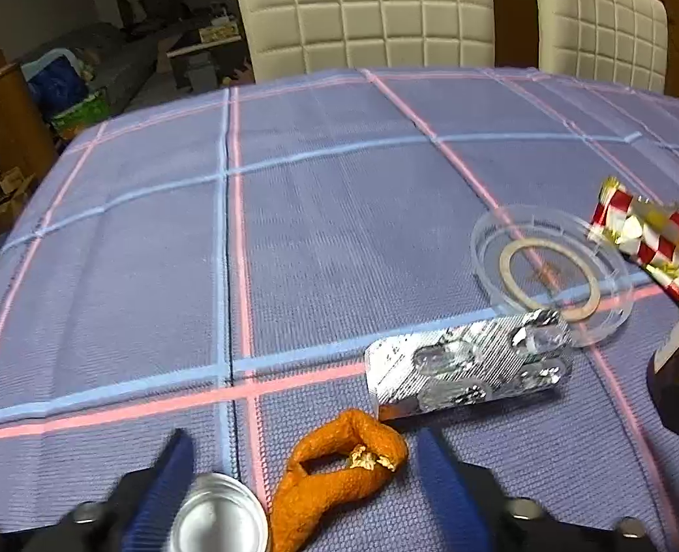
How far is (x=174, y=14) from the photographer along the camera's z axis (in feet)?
14.69

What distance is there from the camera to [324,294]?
0.18 metres

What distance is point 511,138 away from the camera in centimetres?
29.5

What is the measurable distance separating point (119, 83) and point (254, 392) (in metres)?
3.55

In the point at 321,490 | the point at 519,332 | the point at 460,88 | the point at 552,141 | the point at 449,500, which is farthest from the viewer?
the point at 460,88

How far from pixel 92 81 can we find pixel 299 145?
3120mm

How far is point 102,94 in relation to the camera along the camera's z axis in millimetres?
2047

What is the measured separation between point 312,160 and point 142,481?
236 millimetres

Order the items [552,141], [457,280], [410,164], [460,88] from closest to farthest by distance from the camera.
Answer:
[457,280]
[410,164]
[552,141]
[460,88]

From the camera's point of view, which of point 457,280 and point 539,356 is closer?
point 539,356

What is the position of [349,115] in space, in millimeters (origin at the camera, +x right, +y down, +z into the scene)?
(11, -139, 327)

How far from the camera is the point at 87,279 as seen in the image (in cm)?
20.1

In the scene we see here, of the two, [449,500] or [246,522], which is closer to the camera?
[449,500]

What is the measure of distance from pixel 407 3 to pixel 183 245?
53.9 cm

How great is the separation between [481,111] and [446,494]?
0.34 metres

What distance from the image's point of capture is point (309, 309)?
0.576 feet

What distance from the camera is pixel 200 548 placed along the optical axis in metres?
0.10

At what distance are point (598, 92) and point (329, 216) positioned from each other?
47.6cm

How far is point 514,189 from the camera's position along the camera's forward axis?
240mm

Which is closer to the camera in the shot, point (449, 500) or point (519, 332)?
point (449, 500)

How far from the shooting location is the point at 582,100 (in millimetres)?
388

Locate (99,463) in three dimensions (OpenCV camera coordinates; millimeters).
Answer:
(-94, 72, 124)

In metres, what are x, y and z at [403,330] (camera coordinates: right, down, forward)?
(0.027, 0.022, 0.165)
